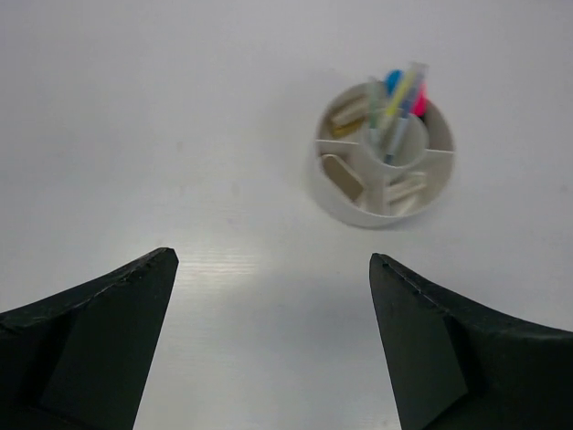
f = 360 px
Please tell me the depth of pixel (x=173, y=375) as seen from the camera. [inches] approx. 15.6 inches
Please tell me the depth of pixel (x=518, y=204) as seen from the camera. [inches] approx. 18.4 inches
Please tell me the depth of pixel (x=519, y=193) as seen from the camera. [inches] approx. 18.6 inches
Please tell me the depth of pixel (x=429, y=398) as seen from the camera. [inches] approx. 3.4 inches
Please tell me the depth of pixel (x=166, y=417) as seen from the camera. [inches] approx. 15.3 inches
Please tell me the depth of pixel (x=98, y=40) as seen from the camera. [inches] approx. 18.3 inches
